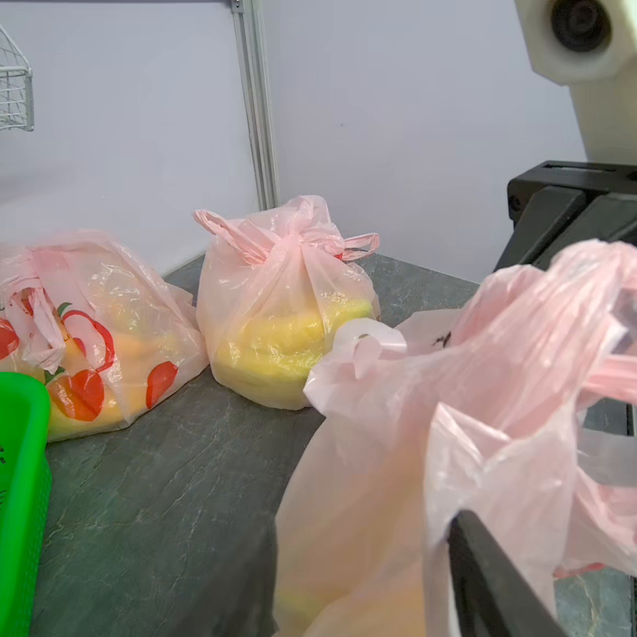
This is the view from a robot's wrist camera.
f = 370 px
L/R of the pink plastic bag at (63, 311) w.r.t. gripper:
left
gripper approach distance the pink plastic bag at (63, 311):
26.5cm
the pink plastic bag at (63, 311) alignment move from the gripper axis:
left by 28.5cm, down by 6.4cm
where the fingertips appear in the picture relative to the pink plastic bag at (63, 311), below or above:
below
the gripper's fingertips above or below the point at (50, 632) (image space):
above
